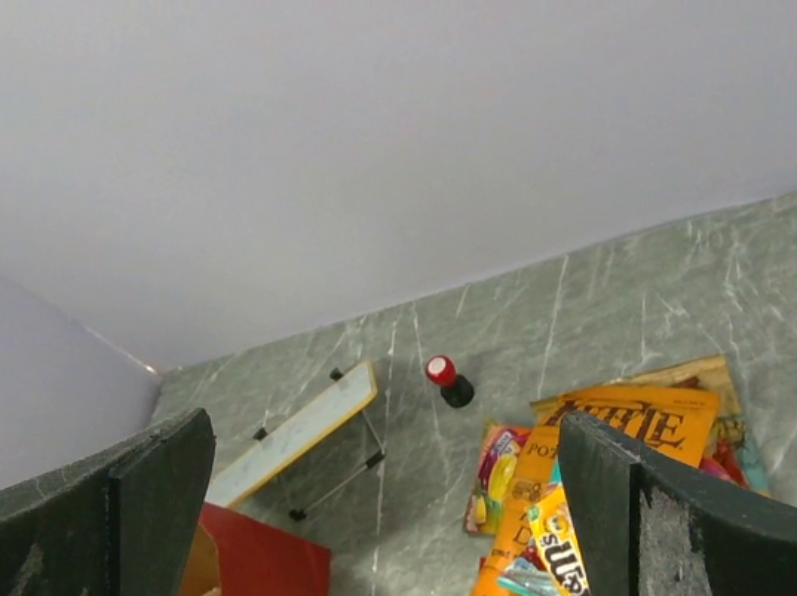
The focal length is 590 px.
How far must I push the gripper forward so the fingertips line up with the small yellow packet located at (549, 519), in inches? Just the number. 4.6
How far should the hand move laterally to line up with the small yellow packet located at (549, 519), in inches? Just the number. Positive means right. +4.7
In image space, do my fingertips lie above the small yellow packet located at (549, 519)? yes
